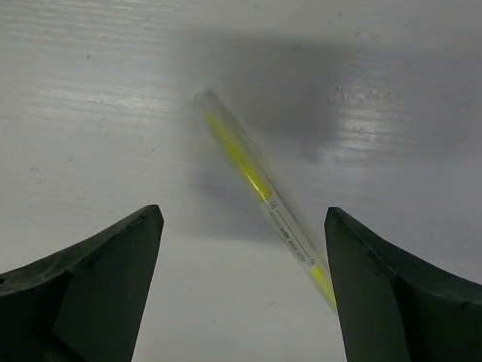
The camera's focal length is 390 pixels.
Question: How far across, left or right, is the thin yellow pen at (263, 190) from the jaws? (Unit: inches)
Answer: right by 0.3 in

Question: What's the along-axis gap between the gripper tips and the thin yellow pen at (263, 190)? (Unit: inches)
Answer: 0.9 in

